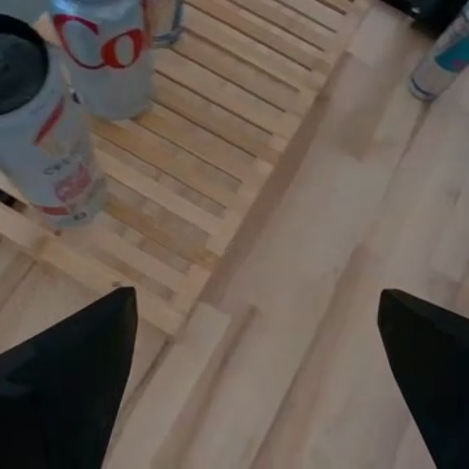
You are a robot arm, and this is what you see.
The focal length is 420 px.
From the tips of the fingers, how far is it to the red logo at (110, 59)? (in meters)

0.238

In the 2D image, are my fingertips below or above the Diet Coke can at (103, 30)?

Below

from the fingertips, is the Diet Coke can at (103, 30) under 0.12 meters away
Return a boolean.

False

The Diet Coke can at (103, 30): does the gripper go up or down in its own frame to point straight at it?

up

